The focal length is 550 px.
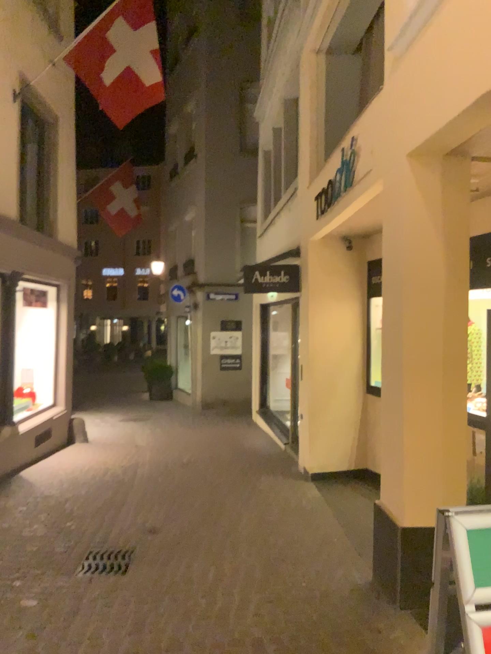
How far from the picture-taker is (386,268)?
3332mm

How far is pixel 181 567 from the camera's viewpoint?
3934 millimetres

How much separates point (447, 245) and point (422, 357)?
686 mm

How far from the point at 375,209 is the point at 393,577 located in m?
2.50

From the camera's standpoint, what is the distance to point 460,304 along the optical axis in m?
3.26

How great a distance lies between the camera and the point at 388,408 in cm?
341

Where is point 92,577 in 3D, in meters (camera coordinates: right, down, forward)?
(-1.06, 1.79, 3.81)

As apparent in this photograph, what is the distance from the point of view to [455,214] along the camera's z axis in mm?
3260

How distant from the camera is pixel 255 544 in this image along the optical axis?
4.36 m

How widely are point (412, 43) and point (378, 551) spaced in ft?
10.3

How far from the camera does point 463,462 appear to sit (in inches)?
131

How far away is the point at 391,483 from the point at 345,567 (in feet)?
2.84

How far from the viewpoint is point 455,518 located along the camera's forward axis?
1.21 m

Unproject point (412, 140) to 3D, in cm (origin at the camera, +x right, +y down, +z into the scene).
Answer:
(92, -99, 303)

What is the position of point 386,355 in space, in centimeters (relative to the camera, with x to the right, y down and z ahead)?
(87, 22, 336)

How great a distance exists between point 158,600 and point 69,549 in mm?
1276

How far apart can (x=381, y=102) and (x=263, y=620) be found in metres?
3.35

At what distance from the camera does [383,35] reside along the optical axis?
369 centimetres
